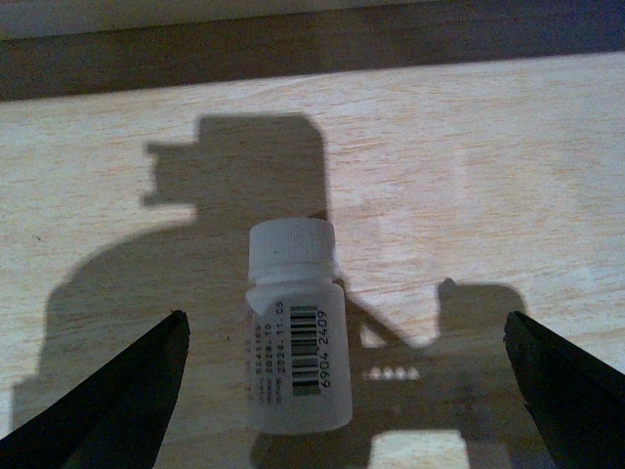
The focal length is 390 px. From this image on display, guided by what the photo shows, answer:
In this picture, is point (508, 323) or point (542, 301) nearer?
point (508, 323)

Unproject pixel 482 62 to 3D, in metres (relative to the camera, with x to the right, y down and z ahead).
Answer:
(0.067, -0.070, 0.152)

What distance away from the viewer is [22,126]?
5.72 inches

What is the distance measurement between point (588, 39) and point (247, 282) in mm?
164

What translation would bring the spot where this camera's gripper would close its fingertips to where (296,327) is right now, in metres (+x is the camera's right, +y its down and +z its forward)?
(-0.012, 0.000, -0.001)

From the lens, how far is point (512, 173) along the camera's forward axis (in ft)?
0.46

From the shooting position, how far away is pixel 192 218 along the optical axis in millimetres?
136

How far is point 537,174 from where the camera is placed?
0.14 meters

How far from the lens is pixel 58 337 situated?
0.13m

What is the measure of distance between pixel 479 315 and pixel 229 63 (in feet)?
0.43

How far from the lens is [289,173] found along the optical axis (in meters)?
0.14

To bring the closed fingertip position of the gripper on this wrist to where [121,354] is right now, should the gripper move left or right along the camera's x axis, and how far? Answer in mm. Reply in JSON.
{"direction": "left", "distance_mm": 48}

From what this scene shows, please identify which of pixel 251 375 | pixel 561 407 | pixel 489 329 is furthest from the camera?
pixel 489 329

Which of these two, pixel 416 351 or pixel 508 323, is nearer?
pixel 508 323

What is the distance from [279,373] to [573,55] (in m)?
0.16

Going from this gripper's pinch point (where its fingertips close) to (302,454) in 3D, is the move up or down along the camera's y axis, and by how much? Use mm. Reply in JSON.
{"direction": "down", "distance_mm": 42}

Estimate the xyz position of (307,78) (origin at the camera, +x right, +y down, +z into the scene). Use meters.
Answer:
(-0.002, -0.062, 0.150)

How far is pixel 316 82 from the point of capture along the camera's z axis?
5.91 inches

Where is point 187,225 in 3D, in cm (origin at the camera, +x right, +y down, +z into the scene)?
(-4.4, -0.5, 13.6)

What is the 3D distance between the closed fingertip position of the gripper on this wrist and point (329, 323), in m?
0.004

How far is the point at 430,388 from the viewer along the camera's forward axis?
0.12 m

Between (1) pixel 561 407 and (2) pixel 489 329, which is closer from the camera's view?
(1) pixel 561 407

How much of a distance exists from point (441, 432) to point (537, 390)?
4.0cm

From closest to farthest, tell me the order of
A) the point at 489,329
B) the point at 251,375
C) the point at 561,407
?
the point at 561,407, the point at 251,375, the point at 489,329

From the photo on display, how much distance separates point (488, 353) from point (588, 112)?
9.9 centimetres

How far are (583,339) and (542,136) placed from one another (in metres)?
0.07

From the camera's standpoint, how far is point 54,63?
0.15m
